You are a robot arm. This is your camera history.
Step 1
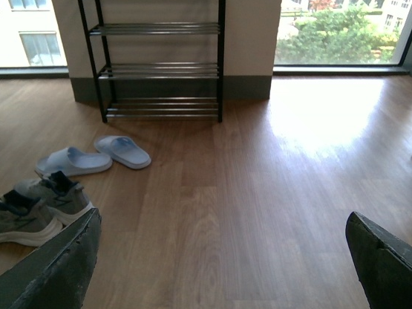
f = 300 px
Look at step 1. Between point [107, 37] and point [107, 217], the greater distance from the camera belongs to point [107, 37].
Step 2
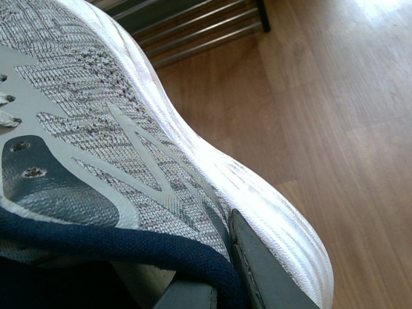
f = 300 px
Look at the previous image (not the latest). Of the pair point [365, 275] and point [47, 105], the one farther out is point [47, 105].
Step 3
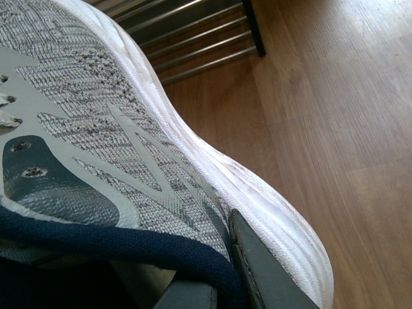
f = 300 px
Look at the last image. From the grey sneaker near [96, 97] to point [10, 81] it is 29 mm.
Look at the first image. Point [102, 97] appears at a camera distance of 1276 mm.
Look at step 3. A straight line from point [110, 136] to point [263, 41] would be 659 mm long.
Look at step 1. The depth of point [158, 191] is 870 mm.
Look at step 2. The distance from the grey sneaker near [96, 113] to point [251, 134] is 539 mm.
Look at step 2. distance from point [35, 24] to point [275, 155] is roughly 507 mm
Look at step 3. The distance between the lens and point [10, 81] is 101 mm.
